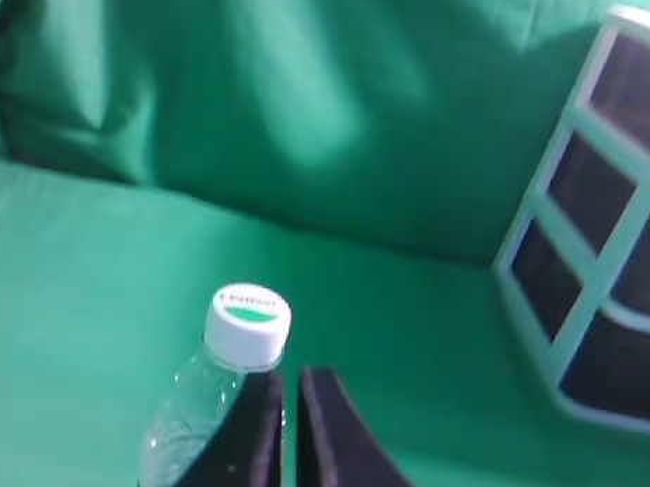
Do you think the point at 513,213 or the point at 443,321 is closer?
the point at 443,321

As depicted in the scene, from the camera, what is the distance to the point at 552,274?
0.645 m

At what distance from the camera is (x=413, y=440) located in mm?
492

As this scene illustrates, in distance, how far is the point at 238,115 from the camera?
682mm

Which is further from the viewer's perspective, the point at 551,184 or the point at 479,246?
the point at 479,246

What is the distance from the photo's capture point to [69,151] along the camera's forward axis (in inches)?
27.36

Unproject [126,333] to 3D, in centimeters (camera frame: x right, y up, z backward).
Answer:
(-14.9, -6.8, -51.0)

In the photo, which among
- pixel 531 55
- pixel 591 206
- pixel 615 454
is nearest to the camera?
pixel 615 454

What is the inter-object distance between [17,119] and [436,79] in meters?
0.421

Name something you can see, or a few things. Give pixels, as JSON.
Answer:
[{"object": "water bottle", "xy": [195, 419]}]

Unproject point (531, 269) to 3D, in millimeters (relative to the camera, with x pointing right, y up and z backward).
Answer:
(202, -25, -692)

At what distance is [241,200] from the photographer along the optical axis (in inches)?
28.75

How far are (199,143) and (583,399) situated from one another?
425 mm

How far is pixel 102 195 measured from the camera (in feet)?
2.260

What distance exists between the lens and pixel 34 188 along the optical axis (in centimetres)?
66.3

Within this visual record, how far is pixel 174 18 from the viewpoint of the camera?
64.7 centimetres

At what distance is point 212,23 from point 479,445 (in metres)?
0.437

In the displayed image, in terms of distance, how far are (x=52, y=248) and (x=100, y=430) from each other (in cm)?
21.6
